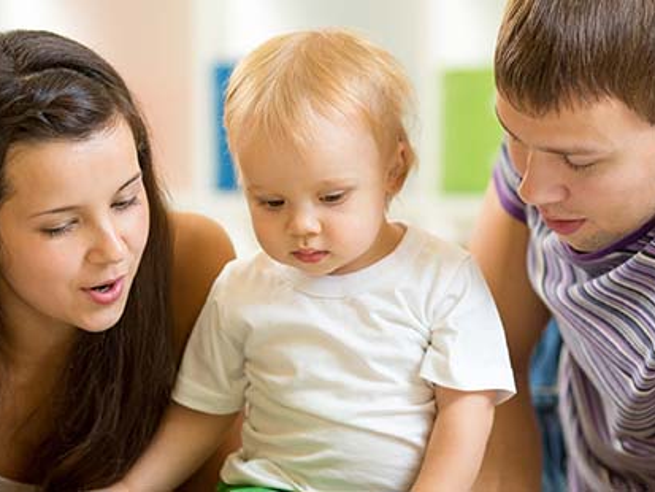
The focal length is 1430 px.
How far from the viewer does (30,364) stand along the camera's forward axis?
5.12 ft

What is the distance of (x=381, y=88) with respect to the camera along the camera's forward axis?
4.56ft

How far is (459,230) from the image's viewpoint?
2526 mm

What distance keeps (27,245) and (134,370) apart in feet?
0.73

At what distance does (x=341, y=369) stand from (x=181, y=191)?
1278 mm

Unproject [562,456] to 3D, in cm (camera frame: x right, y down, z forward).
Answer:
(31, 28, 190)

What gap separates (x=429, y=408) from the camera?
1.42m

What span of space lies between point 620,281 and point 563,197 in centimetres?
15

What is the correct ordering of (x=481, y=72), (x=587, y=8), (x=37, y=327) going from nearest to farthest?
(x=587, y=8) < (x=37, y=327) < (x=481, y=72)

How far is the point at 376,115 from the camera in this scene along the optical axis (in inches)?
54.4

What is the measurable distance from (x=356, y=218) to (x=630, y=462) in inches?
20.6

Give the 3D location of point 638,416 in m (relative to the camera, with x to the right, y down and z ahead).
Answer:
(0.34, 0.18, 1.55)

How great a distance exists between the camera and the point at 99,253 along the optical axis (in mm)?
1356

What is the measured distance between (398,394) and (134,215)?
31 centimetres

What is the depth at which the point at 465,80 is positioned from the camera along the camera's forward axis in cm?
243

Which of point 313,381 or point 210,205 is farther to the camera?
point 210,205

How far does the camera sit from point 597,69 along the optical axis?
1264 mm

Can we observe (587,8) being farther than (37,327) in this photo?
No

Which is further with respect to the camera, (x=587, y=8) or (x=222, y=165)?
(x=222, y=165)

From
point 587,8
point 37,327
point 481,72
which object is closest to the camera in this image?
point 587,8

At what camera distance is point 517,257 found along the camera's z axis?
1.69 metres

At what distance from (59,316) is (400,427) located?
36 centimetres

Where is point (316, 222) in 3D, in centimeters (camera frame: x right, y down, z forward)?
(-1, -2, 136)
